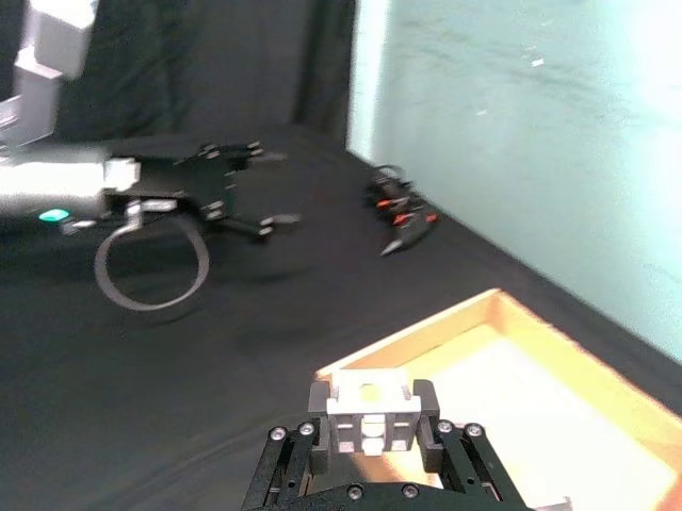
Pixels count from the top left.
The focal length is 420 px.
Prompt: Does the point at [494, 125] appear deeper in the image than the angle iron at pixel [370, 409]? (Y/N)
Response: Y.

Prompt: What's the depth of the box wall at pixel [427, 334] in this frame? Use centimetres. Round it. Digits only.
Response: 36

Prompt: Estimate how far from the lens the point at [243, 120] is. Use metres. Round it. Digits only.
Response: 0.86

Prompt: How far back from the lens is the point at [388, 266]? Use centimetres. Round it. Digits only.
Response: 48

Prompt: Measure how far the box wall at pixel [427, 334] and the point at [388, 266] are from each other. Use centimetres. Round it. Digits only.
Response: 13

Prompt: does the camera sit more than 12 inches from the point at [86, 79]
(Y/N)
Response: Y.

